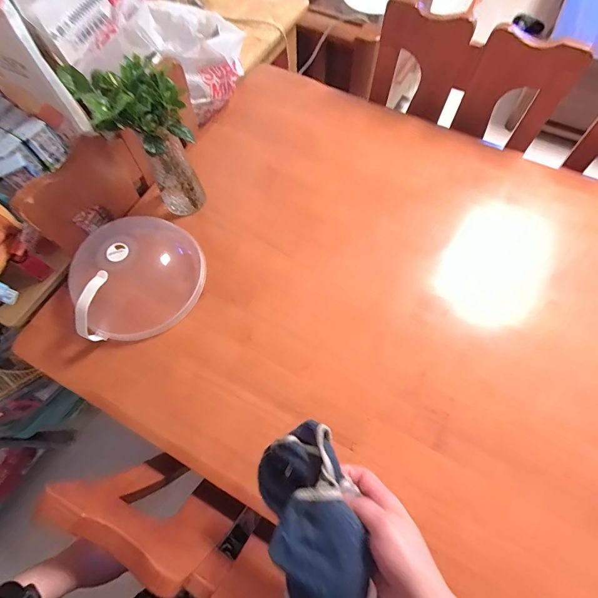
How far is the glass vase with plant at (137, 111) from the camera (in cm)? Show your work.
Edge pixels: (64, 64), (192, 213)
True size ~ 34.7 cm
Apparent size = sqrt((192 - 64)**2 + (213 - 64)**2) = 196 px
Focal length ~ 360 px
Distance = focal length * true size / apparent size = 360 * 34.7 / 196 = 63.7 cm
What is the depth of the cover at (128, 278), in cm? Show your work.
Edge pixels: (67, 279), (206, 278)
True size ~ 25.4 cm
Apparent size = sqrt((206 - 67)**2 + (279 - 278)**2) = 139 px
Distance = focal length * true size / apparent size = 360 * 25.4 / 139 = 65.8 cm
